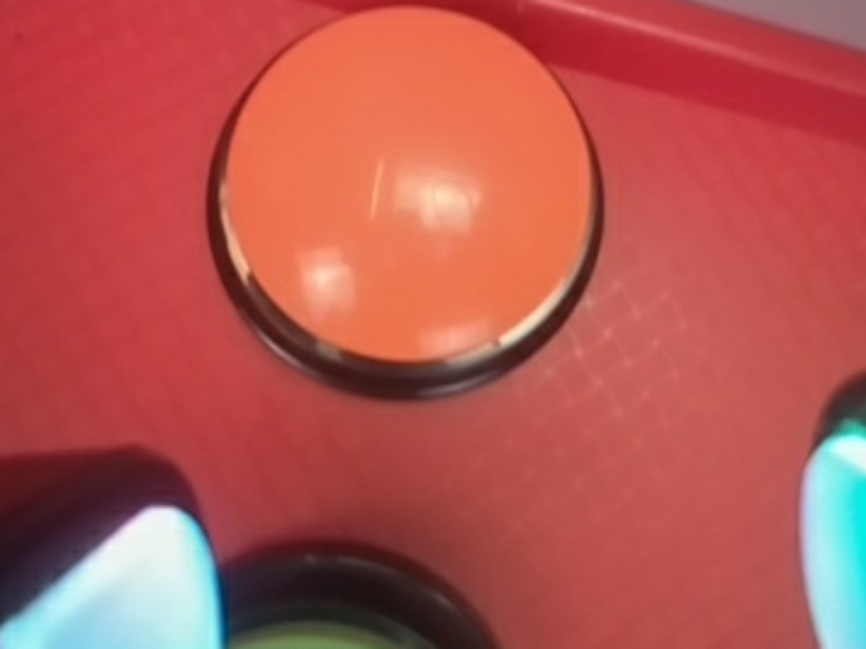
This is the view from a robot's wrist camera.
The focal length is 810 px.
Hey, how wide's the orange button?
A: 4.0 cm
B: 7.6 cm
B
